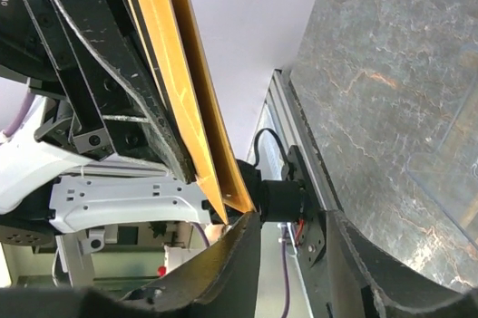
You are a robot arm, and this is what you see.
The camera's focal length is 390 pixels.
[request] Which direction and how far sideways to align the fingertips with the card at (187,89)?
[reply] Looks like 3.2cm to the left.
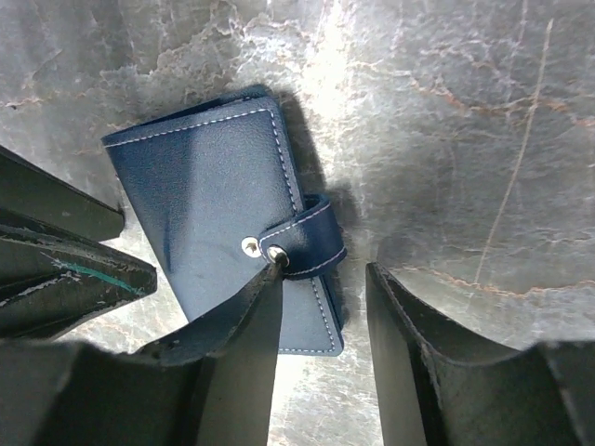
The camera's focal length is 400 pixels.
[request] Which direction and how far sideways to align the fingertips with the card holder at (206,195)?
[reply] Looks like 4.5cm to the left.
